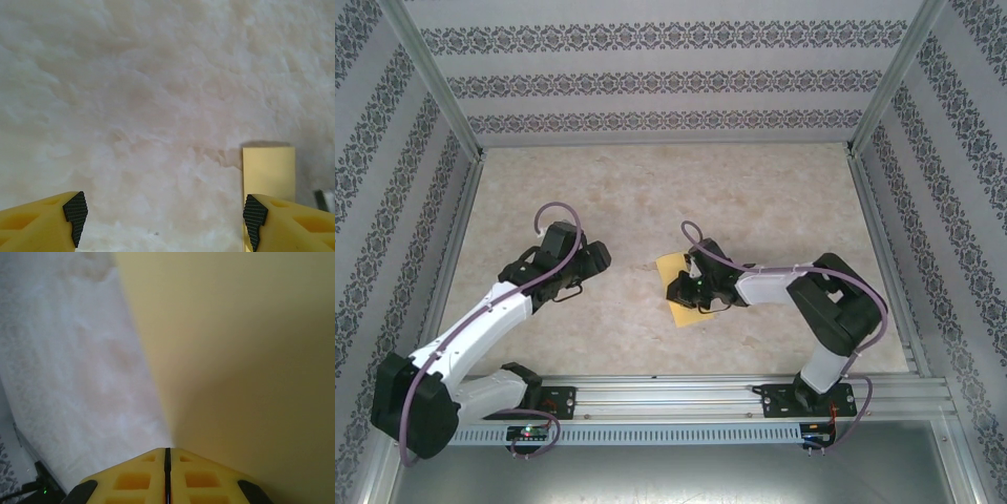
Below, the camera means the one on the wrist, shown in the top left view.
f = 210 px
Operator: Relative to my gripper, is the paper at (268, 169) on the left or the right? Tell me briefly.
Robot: Right, I think.
